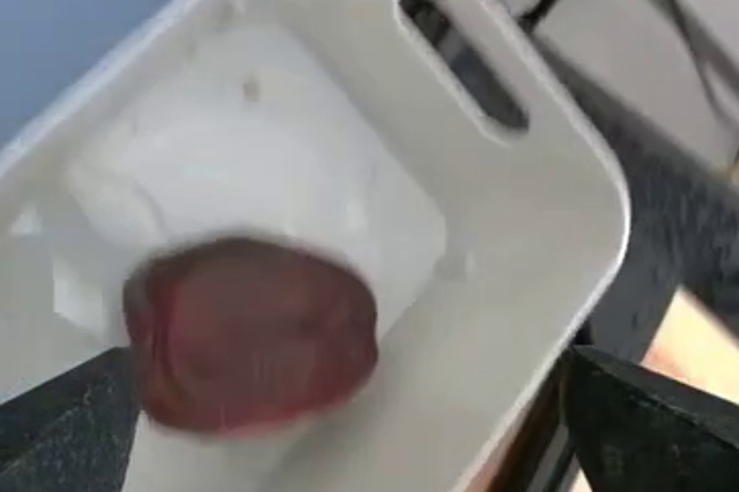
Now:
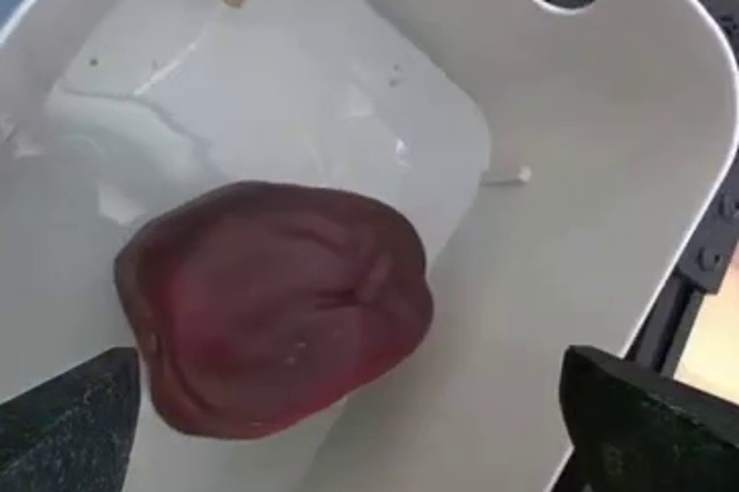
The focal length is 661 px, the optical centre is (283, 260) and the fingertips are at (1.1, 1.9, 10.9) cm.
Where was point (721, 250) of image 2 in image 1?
[632, 349]
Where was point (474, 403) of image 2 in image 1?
[406, 436]
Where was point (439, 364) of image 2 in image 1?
[383, 407]
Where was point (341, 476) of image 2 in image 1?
out of view
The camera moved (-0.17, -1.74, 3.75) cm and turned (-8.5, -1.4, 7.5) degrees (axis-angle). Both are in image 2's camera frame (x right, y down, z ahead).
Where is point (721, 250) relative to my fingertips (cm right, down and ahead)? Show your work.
Same point in image 1: (632, 349)
Lens distortion: small
Corrected for the turn = (632, 349) rotated by (8.5, 1.4, -7.5) degrees = (654, 204)
Shift in x = 654 - 721 = -67 px
Pixels from centre = 654 - 283 = 371 px
Depth = (focal length * move right - pixels from centre * move ahead) / shift = (661 * (-0.17) - 371 * 3.75) / (-67) = (-112.37 - 1391.25) / (-67) = -1503.62 / (-67) = 22.4 cm
Right of the camera: about 15.0 cm
Down from the camera: about -0.4 cm
Offset = (right, down, depth) - fingertips = (15.0, -0.4, 22.4) - (1.1, 1.9, 10.9) = (13.9, -2.3, 11.5) cm
Would closing now pinch that exact spot? no
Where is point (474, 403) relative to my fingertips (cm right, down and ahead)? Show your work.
Same point in image 1: (406, 436)
Lens distortion: small
Corrected for the turn = (406, 436) rotated by (8.5, 1.4, -7.5) degrees = (435, 317)
Shift in y = 317 - 403 = -86 px
Pixels from centre = 317 - 260 = 57 px
Depth = (focal length * move down - pixels from centre * move ahead) / shift = (661 * (-1.74) - 57 * 3.75) / (-86) = (-1150.14 - 213.75) / (-86) = -1363.89 / (-86) = 15.9 cm
Right of the camera = (x - centre x) * depth / focal length = (474 - 283) * 15.9 / 661 = 4.6 cm
Down from the camera = (y - centre y) * depth / focal length = (403 - 260) * 15.9 / 661 = 3.4 cm
Offset = (right, down, depth) - fingertips = (4.6, 3.4, 15.9) - (1.1, 1.9, 10.9) = (3.5, 1.5, 5.0) cm
Would closing now pinch that exact spot? no
